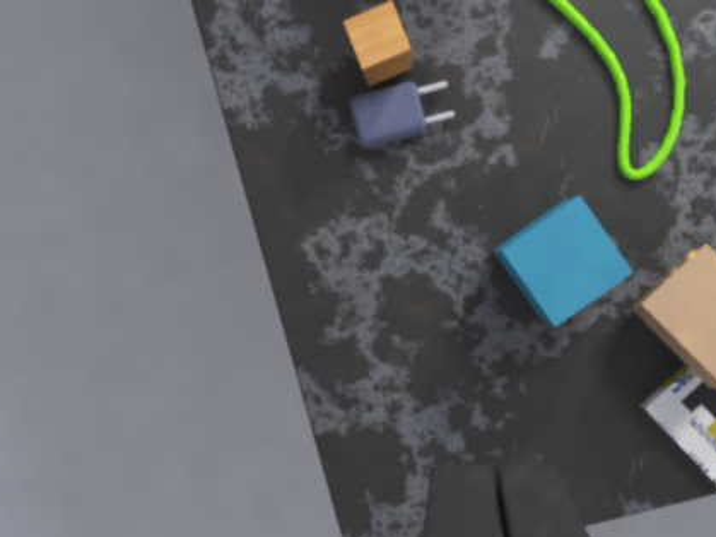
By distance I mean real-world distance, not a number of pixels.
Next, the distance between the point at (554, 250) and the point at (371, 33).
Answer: 16.4 cm
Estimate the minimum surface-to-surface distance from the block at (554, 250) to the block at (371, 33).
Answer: 12.5 cm
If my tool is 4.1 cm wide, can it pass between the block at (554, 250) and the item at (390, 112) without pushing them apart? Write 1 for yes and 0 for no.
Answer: 1
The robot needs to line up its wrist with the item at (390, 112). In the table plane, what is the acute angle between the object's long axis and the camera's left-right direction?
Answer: 15°
